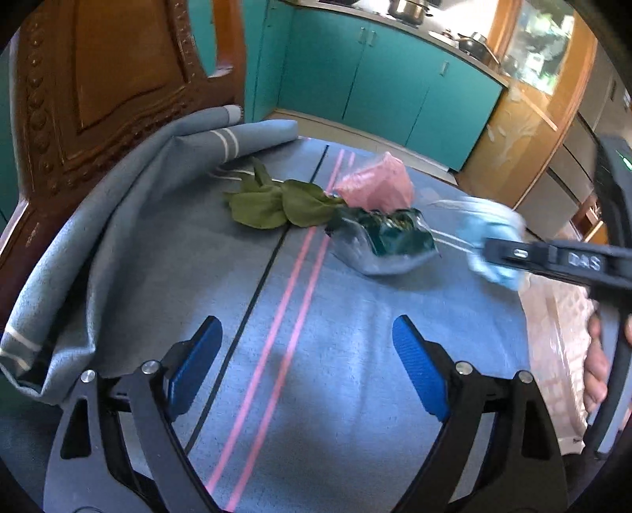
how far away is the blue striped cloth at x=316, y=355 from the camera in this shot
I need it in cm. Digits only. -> 14.7
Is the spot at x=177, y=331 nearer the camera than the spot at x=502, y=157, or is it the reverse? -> spot at x=177, y=331
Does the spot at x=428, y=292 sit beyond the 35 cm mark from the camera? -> no
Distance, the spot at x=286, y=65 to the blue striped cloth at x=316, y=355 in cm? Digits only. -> 153.9
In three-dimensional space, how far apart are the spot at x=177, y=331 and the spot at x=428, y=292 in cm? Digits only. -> 19.8
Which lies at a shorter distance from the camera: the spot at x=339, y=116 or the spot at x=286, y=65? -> spot at x=286, y=65
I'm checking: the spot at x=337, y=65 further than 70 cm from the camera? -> yes
